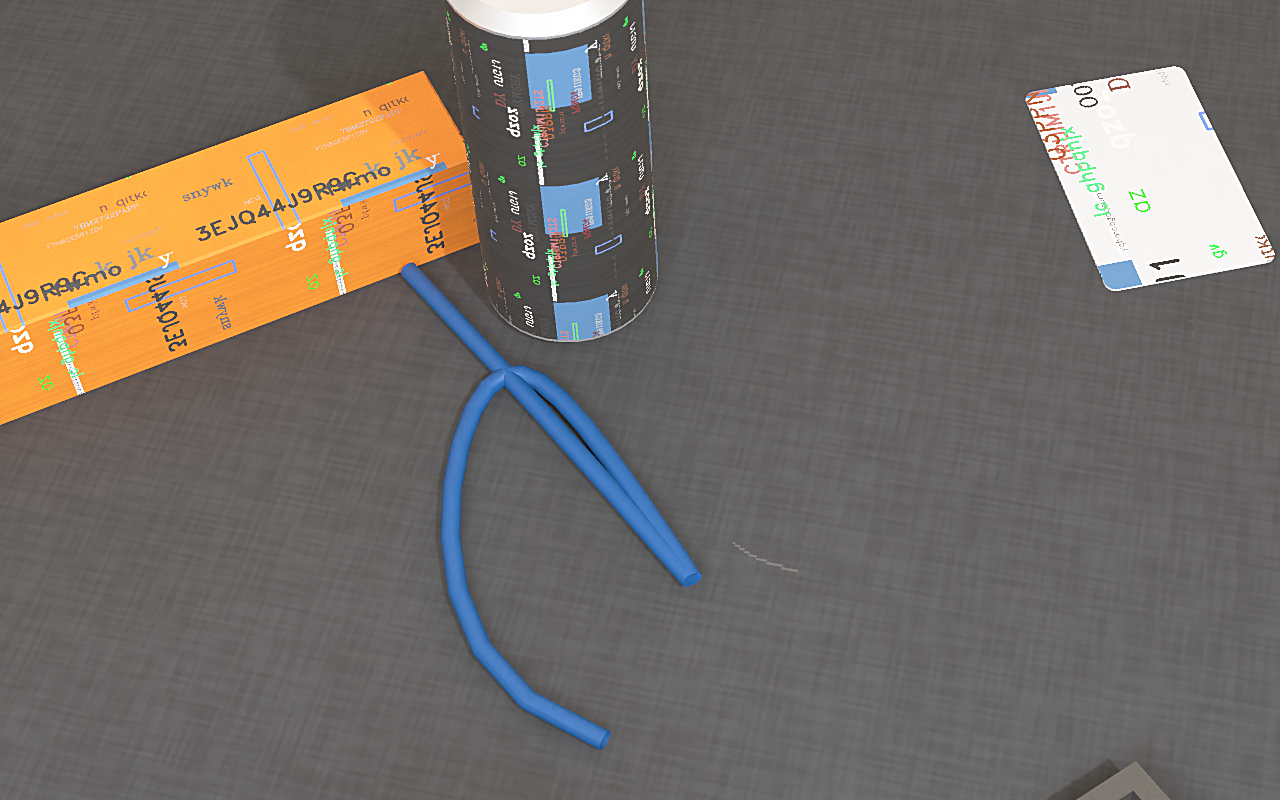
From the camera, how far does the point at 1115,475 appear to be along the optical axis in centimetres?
63.7

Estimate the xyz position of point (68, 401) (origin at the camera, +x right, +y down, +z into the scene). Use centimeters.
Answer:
(-17.2, 0.0, 66.8)

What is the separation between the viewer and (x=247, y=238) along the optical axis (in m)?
0.65

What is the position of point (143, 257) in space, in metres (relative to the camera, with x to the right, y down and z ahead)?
(-0.145, -0.042, 0.650)

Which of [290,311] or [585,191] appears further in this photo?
[290,311]

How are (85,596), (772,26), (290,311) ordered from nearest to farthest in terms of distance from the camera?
(85,596)
(290,311)
(772,26)

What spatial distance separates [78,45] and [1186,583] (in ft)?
1.34

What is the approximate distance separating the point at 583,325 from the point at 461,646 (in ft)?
0.36

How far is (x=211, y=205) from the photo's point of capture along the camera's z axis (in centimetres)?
66.1

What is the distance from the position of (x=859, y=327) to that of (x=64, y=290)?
0.23 m

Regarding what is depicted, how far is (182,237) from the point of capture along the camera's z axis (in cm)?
65.4

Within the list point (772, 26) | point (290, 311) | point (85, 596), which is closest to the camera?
point (85, 596)

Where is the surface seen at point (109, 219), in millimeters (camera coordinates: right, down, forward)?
(-157, -53, 659)

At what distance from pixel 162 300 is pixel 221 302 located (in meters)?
0.02

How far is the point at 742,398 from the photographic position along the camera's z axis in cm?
65.9

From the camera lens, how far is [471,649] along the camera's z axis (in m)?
0.61

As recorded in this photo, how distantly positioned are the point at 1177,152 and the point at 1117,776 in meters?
0.23

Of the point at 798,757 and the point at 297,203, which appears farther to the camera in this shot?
the point at 297,203

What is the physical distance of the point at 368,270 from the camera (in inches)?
26.97

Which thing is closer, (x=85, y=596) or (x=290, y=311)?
(x=85, y=596)

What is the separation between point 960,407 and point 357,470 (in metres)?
0.18

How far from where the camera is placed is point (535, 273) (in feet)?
2.12

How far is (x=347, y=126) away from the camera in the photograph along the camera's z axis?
0.68 meters
